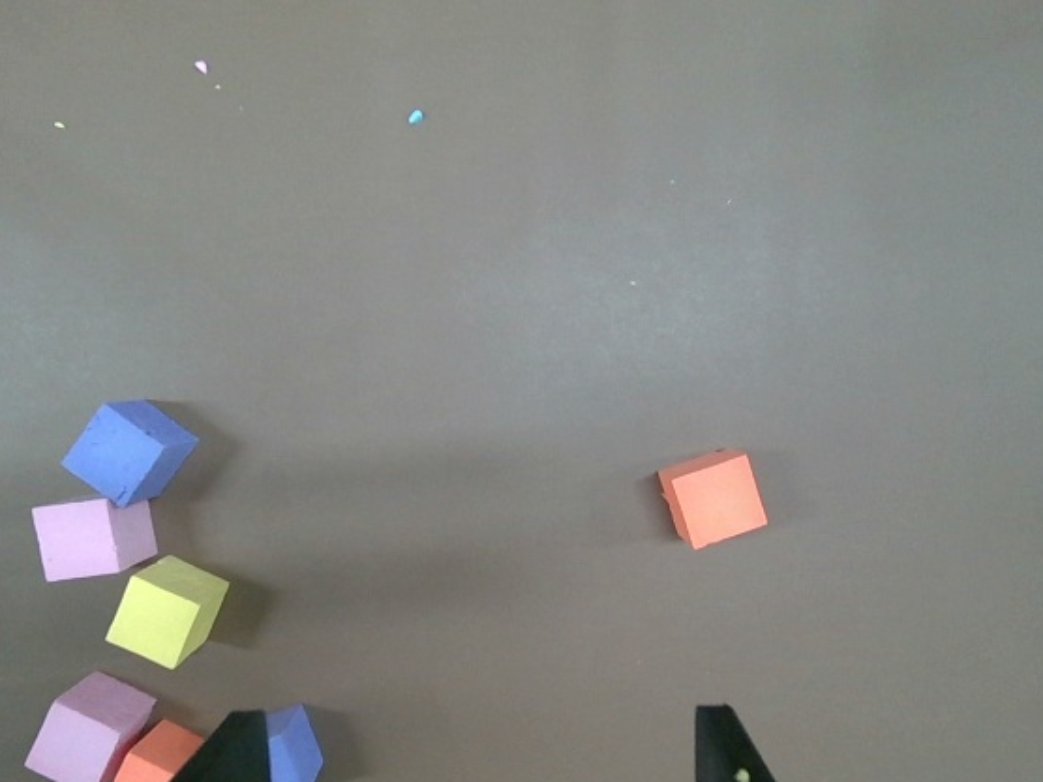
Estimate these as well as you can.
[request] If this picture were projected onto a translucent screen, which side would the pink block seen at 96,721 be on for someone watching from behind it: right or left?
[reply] Right.
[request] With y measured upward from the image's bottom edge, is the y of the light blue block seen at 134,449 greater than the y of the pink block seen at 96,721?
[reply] Yes.
